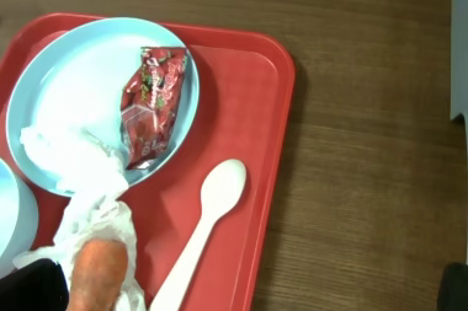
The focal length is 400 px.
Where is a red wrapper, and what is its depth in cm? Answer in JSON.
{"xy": [153, 87], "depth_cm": 36.3}
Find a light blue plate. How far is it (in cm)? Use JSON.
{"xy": [74, 79], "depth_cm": 39.9}
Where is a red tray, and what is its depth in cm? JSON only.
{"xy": [244, 62], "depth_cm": 38.5}
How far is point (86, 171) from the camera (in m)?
0.326
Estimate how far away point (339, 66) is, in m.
0.375
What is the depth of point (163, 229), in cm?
33.1
